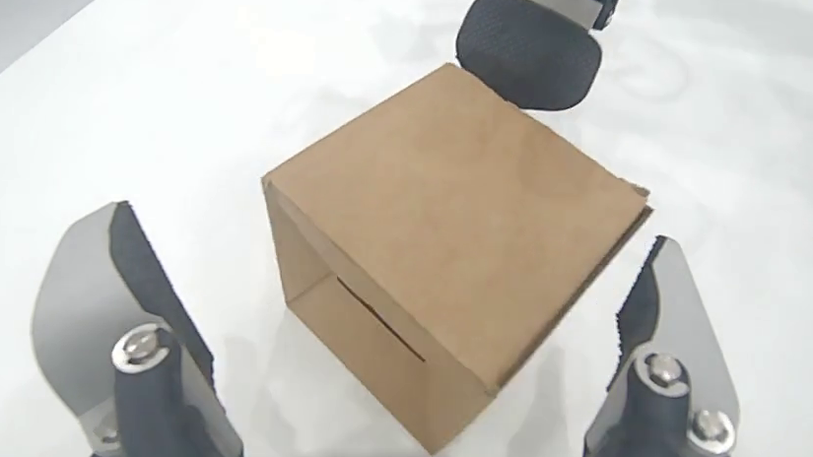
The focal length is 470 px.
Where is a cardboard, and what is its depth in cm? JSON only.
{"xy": [437, 232], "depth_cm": 12.1}
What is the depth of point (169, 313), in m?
0.087
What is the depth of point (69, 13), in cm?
126.1
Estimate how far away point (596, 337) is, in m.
0.199
